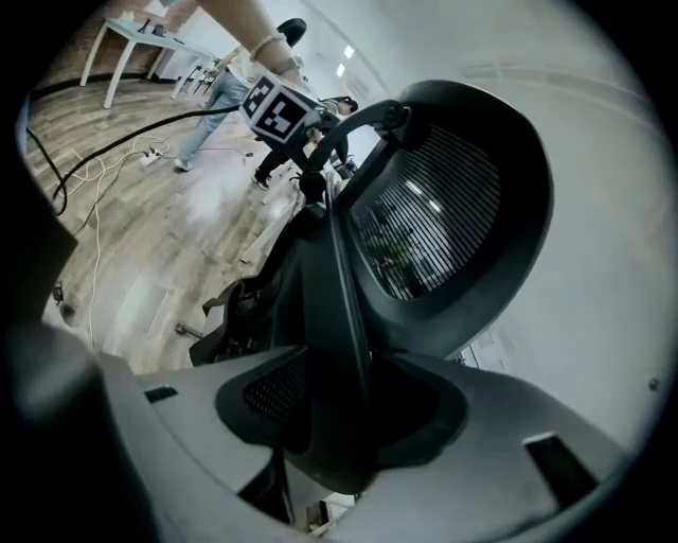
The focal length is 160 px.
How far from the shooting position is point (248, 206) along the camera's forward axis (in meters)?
1.466

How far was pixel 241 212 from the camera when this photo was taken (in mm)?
1348

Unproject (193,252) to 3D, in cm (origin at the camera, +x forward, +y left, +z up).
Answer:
(83.1, 97.1, 9.6)

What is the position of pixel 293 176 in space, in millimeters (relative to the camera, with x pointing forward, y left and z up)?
(2766, 894, 1747)

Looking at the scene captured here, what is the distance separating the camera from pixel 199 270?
2.719ft

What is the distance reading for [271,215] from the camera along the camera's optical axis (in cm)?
173.7

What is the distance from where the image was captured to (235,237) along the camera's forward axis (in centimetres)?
119.1

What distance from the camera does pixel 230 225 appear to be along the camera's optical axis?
1187mm

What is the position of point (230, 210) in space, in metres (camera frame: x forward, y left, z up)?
(1.247, 1.006, 0.521)

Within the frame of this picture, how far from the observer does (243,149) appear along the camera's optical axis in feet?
5.862

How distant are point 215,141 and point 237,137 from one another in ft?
2.036

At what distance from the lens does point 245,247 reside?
4.053 ft

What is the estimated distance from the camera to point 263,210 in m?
1.644
